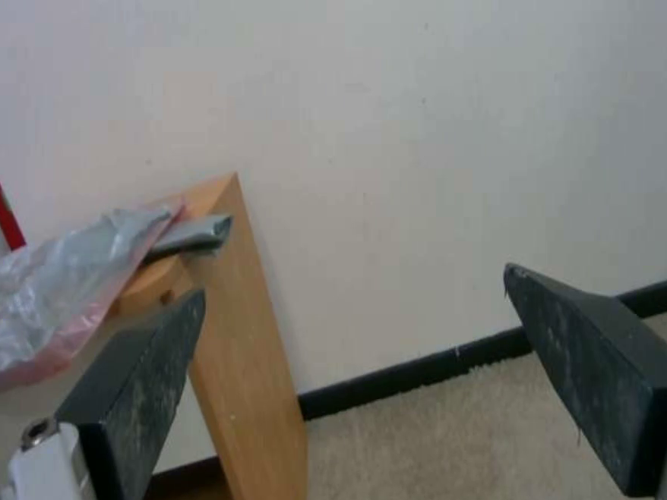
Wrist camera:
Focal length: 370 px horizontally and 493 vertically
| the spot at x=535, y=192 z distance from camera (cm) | 74.0 |
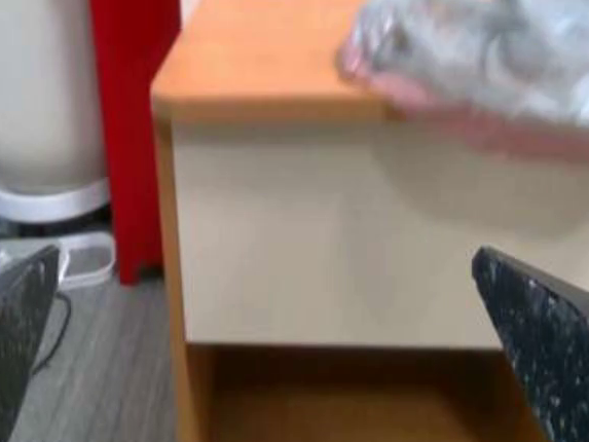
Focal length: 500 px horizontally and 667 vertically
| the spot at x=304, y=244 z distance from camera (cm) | 37.9 |
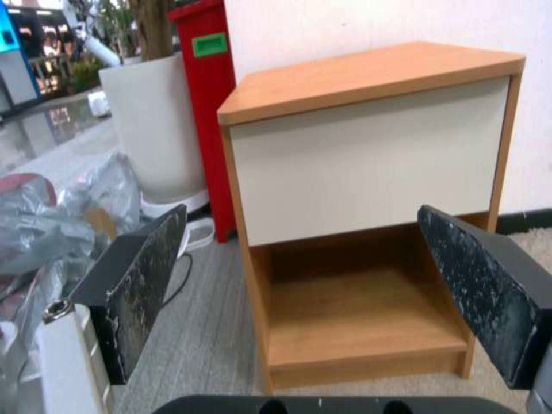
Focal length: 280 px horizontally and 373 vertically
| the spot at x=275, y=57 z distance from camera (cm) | 67.2 |
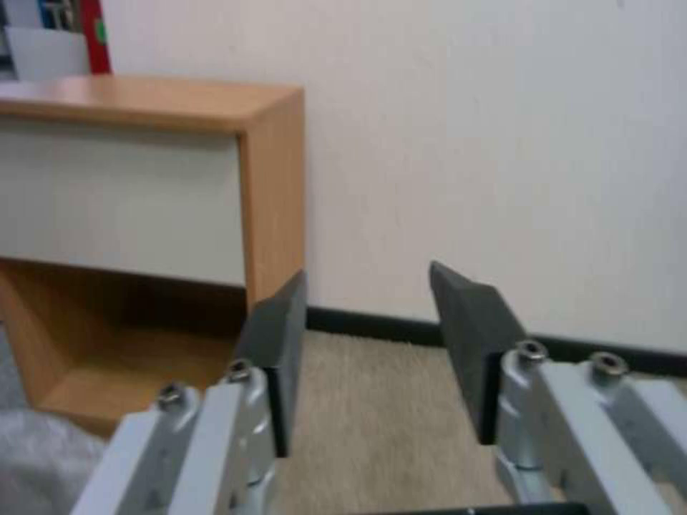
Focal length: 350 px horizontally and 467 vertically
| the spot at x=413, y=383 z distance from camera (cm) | 79.9 |
